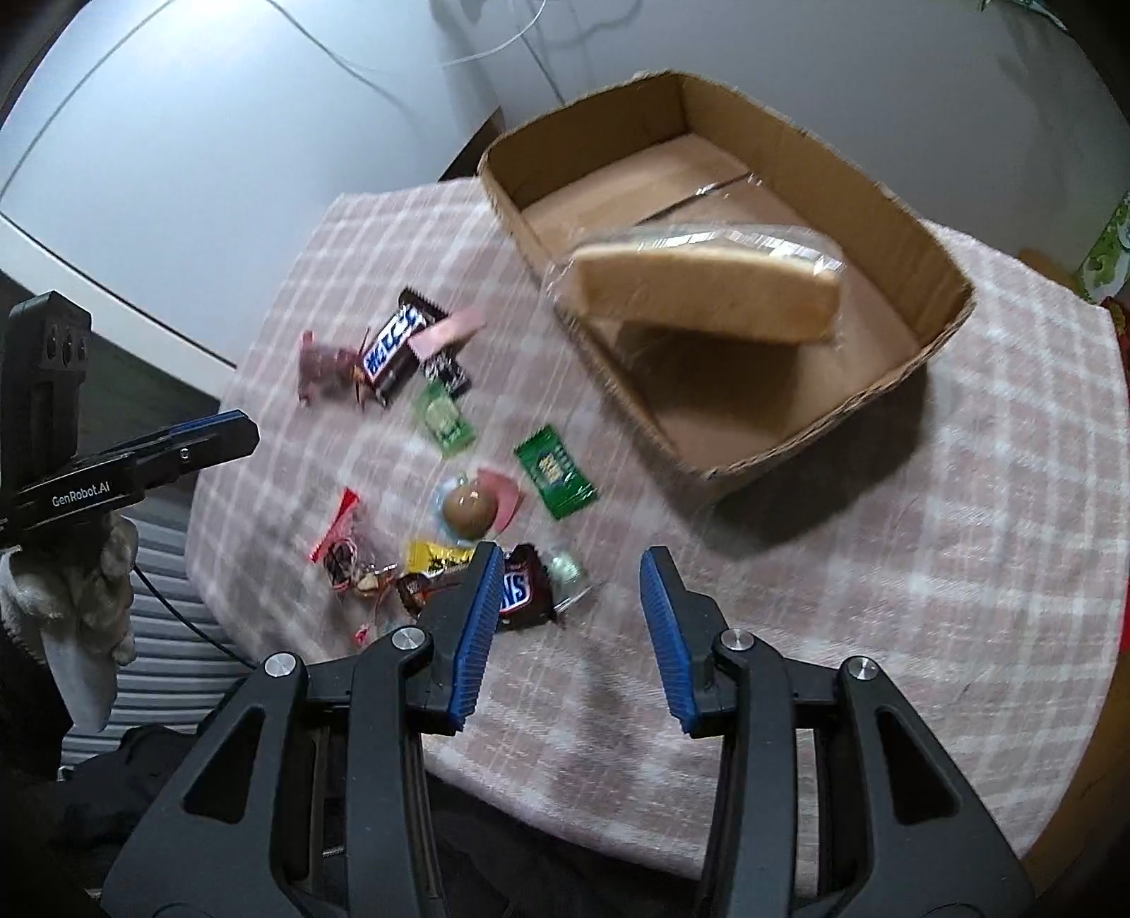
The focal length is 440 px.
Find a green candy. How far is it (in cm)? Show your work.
Pixel: (543, 454)
Edges: (536, 485), (572, 461)
Size in the image = sqrt((572 - 536)**2 + (485 - 461)**2) = 43 px
Actual size ~ 2.2 cm
Depth = focal length * actual size / size in the image = 440 * 2.2 / 43 = 22.5 cm
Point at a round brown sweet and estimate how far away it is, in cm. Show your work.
Pixel: (468, 508)
Edges: (454, 533), (483, 487)
Size in the image = sqrt((483 - 454)**2 + (533 - 487)**2) = 54 px
Actual size ~ 2.9 cm
Depth = focal length * actual size / size in the image = 440 * 2.9 / 54 = 23.6 cm
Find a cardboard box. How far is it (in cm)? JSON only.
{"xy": [724, 409], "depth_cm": 20.0}
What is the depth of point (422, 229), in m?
0.325
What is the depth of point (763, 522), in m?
0.183
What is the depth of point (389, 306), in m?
0.307
